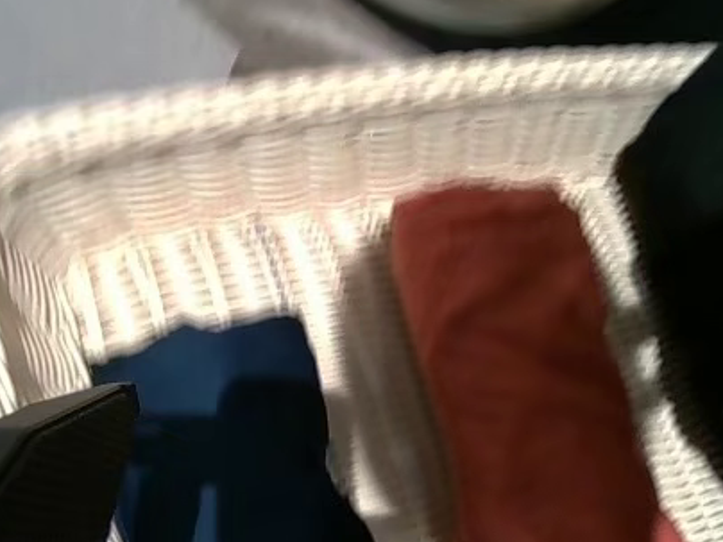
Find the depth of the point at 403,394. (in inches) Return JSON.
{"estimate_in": 10.9}
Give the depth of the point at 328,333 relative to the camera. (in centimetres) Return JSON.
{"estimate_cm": 27.9}
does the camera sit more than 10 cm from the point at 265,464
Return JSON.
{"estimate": true}
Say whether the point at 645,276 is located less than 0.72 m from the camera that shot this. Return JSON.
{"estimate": true}
